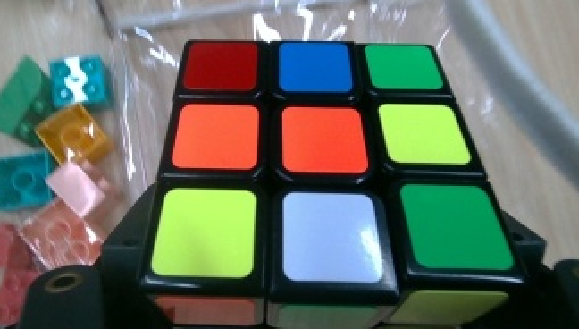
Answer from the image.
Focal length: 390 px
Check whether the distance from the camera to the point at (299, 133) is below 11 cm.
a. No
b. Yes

b

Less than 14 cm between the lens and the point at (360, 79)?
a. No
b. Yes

b

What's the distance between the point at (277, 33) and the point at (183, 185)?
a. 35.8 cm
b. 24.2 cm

b

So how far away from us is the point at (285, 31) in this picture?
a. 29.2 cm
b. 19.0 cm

a

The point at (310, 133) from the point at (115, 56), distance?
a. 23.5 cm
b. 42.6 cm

a

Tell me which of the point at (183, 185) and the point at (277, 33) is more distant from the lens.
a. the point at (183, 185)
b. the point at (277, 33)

b

